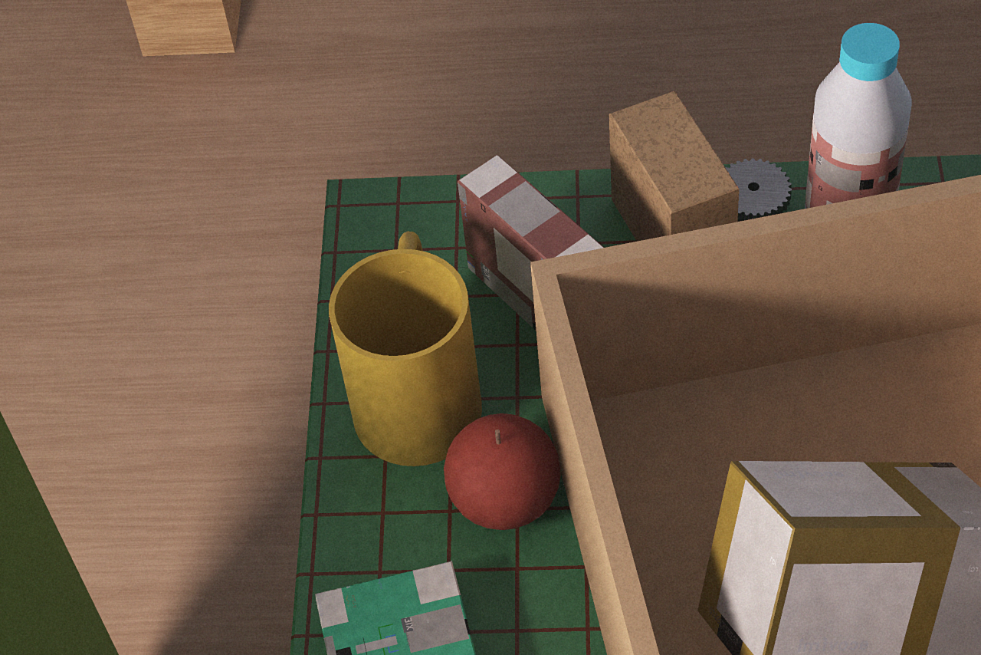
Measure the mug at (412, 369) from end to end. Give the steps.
True size ~ 12.0 cm
Opposite edges: (386, 250), (434, 463)
Size in pixels = sqrt((434 - 386)**2 + (463 - 250)**2) = 218 px
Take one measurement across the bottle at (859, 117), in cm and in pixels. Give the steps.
True size ~ 5.0 cm
Opposite edges: (814, 113), (908, 122)
Size in pixels = sqrt((908 - 814)**2 + (122 - 113)**2) = 94 px
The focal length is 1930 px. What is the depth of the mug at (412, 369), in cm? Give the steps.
Depth = focal length * true size / size in pixels = 1930 * 12.0 / 218 = 106.2 cm
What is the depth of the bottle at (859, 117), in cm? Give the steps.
Depth = focal length * true size / size in pixels = 1930 * 5.0 / 94 = 102.7 cm
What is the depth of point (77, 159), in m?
2.206
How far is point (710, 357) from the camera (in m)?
1.046
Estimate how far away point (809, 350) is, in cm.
106.0
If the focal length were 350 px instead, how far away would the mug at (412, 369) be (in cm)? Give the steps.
Depth = focal length * true size / size in pixels = 350 * 12.0 / 218 = 19.3 cm
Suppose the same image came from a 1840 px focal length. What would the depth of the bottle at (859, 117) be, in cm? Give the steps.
Depth = focal length * true size / size in pixels = 1840 * 5.0 / 94 = 97.9 cm
